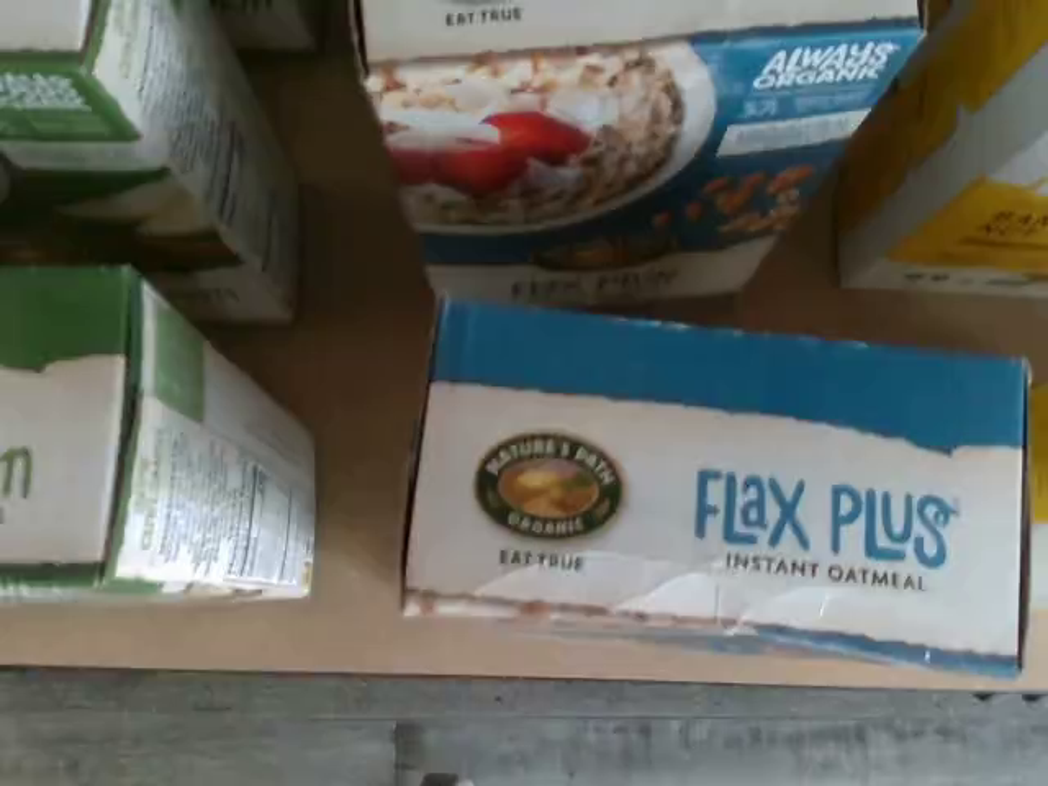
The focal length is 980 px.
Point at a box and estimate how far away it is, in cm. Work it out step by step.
Position in the image: (624, 475)
Opposite edges: (709, 641), (741, 333)
Size in pixels = √((741 - 709)² + (641 - 333)²) = 310 px
Physical size ≈ 6.3 cm
Depth = focal length × physical size / size in pixels = 980 × 6.3 / 310 = 19.9 cm
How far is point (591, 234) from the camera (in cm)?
31.5
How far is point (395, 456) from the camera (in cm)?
40.3
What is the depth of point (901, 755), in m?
0.46
